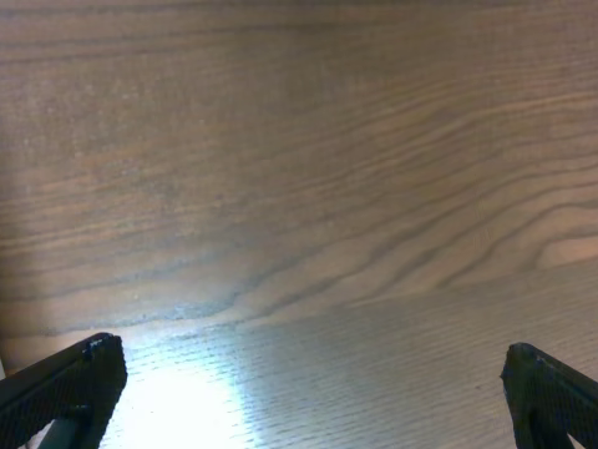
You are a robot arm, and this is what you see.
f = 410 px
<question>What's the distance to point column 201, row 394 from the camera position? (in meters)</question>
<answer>About 0.28 m from the camera.</answer>
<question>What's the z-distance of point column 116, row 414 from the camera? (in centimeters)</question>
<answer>Approximately 28 cm.</answer>
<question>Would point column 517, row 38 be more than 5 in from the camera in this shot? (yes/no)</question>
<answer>yes</answer>
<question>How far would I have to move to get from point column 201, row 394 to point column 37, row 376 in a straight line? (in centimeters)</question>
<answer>They're about 23 cm apart.</answer>
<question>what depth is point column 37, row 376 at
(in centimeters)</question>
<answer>The camera is 7 cm from point column 37, row 376.</answer>
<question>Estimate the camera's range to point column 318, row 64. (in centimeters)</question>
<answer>27 cm from the camera.</answer>
